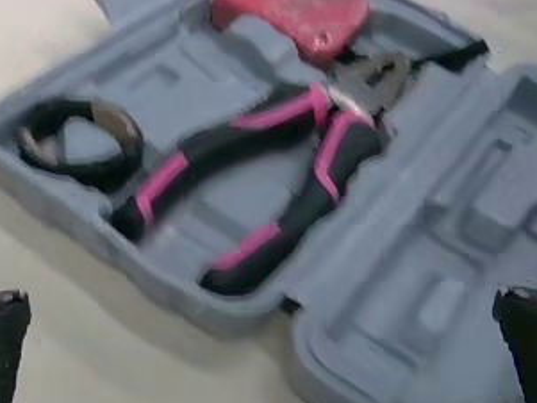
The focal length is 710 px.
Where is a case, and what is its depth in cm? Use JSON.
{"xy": [500, 172], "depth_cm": 25.6}
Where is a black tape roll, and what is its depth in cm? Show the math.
Pixel: (102, 173)
Edge pixels: (24, 118), (142, 159)
Size in pixels = √((142 - 24)² + (159 - 118)²) = 125 px
Actual size ≈ 4.3 cm
Depth = focal length × actual size / size in pixels = 710 × 4.3 / 125 = 24.4 cm
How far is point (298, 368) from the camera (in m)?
0.187
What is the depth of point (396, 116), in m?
0.274
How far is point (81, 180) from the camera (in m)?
0.228
